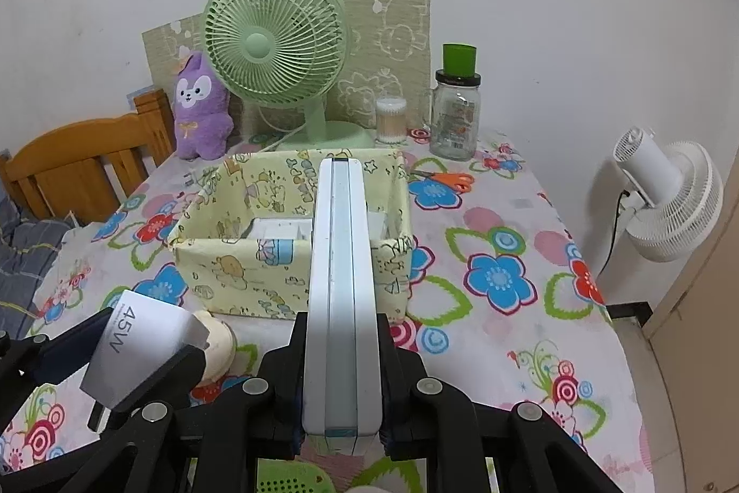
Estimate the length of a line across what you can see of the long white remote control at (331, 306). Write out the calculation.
Real size: about 2.0 cm
Edges: (308, 306), (375, 306)
Size in pixels = 375 - 308 = 67 px
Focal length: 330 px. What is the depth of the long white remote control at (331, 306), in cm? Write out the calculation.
Depth = focal length * real size / size in pixels = 330 * 2.0 / 67 = 9.9 cm
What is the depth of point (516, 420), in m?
0.062
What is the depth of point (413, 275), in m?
0.327
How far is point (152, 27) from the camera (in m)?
0.509
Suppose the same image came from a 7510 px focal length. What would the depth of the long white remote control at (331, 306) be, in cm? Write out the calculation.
Depth = focal length * real size / size in pixels = 7510 * 2.0 / 67 = 224.2 cm
